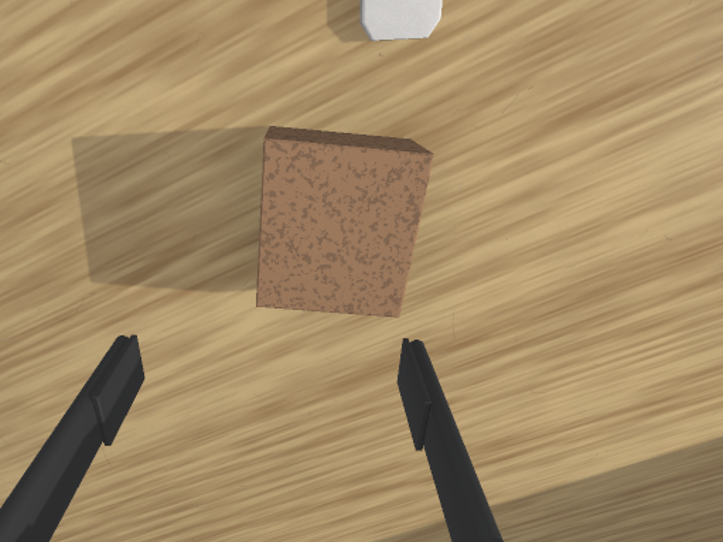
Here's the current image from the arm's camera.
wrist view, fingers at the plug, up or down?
up

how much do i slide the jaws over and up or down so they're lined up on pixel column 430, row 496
right: 9.3 cm / down: 17.3 cm

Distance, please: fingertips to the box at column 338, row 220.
6.7 cm

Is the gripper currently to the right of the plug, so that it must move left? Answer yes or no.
no

